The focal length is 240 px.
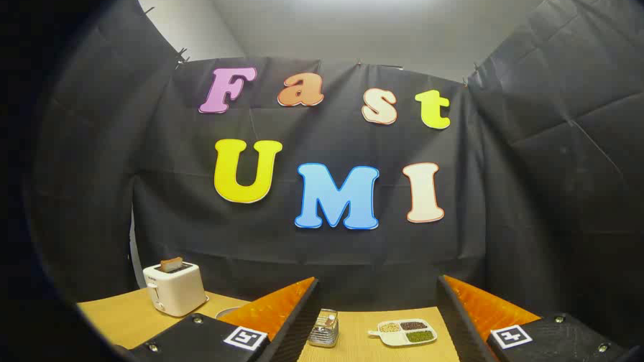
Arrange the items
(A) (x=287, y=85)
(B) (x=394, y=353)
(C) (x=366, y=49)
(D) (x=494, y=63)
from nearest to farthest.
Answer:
(B) (x=394, y=353) → (D) (x=494, y=63) → (A) (x=287, y=85) → (C) (x=366, y=49)

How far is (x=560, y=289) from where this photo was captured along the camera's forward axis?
31.3 centimetres

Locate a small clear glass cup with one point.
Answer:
(324, 327)

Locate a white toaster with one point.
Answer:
(174,287)

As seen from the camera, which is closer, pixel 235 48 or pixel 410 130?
pixel 410 130

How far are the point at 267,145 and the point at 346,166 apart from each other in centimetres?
36.3

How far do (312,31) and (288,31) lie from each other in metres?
0.28

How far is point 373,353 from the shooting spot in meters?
0.42

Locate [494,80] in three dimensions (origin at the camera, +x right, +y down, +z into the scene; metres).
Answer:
(0.733, -0.550, 0.758)

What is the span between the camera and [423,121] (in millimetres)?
1002

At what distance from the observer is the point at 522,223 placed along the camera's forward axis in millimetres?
545

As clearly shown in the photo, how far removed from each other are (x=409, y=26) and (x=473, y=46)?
0.66 metres

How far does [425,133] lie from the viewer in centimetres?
97.9

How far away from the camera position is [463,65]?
1807 mm

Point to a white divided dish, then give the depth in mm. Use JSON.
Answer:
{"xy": [406, 333], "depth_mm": 476}

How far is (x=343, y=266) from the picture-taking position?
83.6cm

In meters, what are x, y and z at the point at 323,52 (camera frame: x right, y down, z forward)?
(-0.085, -1.599, 2.216)

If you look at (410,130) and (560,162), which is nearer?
(560,162)

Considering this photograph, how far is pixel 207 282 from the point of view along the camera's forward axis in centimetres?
87.2

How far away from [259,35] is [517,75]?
8.607ft
